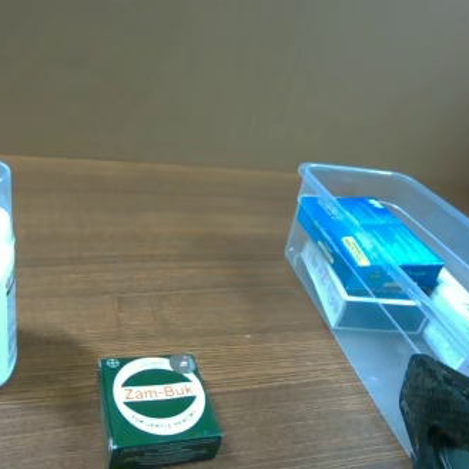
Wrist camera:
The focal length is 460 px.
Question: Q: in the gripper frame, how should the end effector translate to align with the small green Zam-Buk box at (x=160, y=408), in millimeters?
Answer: 13 to the left and 149 down

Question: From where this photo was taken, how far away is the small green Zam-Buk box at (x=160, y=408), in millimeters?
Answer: 270

